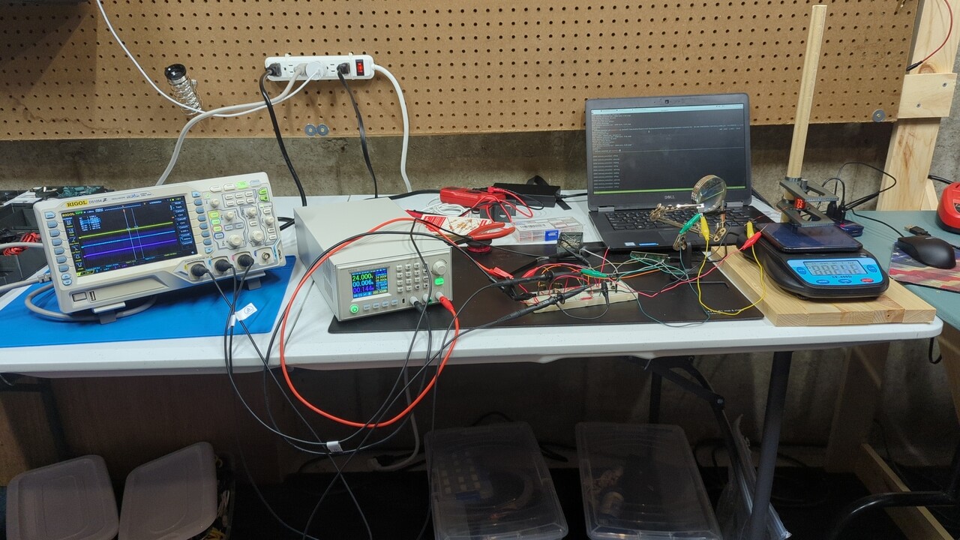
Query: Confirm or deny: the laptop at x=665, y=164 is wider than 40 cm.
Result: no
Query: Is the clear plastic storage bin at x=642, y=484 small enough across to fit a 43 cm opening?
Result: yes
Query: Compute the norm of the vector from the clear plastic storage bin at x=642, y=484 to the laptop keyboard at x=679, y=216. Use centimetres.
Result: 57
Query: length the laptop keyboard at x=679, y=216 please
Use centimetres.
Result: 27
